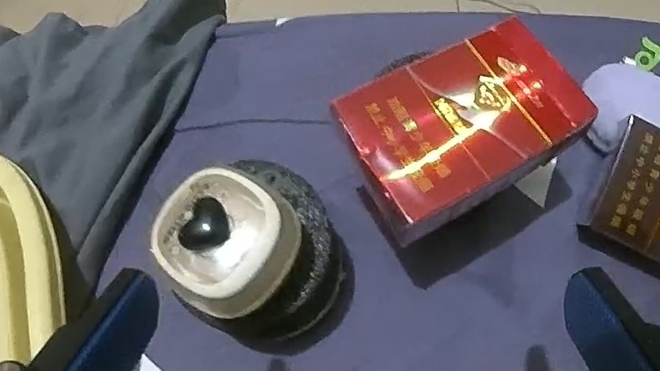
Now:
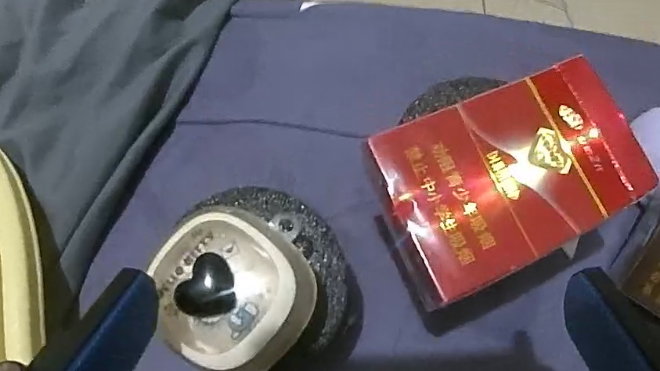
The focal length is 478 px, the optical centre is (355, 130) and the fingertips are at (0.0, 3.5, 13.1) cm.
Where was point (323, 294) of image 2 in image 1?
[308, 238]
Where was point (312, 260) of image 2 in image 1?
[298, 212]
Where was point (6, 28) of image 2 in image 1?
[13, 66]
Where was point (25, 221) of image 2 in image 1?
[44, 225]
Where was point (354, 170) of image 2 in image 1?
[334, 149]
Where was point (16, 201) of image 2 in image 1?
[35, 209]
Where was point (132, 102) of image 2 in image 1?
[133, 116]
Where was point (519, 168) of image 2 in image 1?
[466, 111]
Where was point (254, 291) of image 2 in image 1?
[244, 228]
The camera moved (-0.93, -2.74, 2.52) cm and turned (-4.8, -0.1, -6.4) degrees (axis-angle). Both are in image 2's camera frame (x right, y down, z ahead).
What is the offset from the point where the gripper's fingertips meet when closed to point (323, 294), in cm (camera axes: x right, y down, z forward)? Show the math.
Match in image 1: (308, 238)
Lens distortion: small
Without the rotation = (308, 238) rotated by (4.8, 0.1, 6.4) degrees = (300, 191)
Shift in y = 191 - 294 = -103 px
Pixels from centre = 191 - 130 = 61 px
Depth = (focal length · move down - pixels from centre · move ahead) / shift = (478 · (-2.74) - 61 · 2.52) / (-103) = (-1309.72 - 153.72) / (-103) = -1463.44 / (-103) = 14.2 cm
Right of the camera ≈ -1.0 cm
Down from the camera ≈ 5.1 cm
From the fingertips = (right, down, depth) - fingertips = (-1.0, 5.1, 14.2) - (0.0, 3.5, 13.1) = (-1.0, 1.6, 1.1) cm
Between the fingers? no
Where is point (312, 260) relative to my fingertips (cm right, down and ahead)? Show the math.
Match in image 1: (298, 212)
Lens distortion: small
Without the rotation = (298, 212) rotated by (4.8, 0.1, 6.4) degrees = (293, 165)
Shift in y = 165 - 260 = -95 px
Pixels from centre = 165 - 130 = 35 px
Depth = (focal length · move down - pixels from centre · move ahead) / shift = (478 · (-2.74) - 35 · 2.52) / (-95) = (-1309.72 - 88.2) / (-95) = -1397.92 / (-95) = 14.7 cm
Right of the camera = (x - centre x) · depth / focal length = (312 - 355) · 14.7 / 478 = -1.3 cm
Down from the camera = (y - centre y) · depth / focal length = (260 - 130) · 14.7 / 478 = 4.0 cm
From the fingertips = (right, down, depth) - fingertips = (-1.3, 4.0, 14.7) - (0.0, 3.5, 13.1) = (-1.3, 0.5, 1.6) cm
Between the fingers? maybe
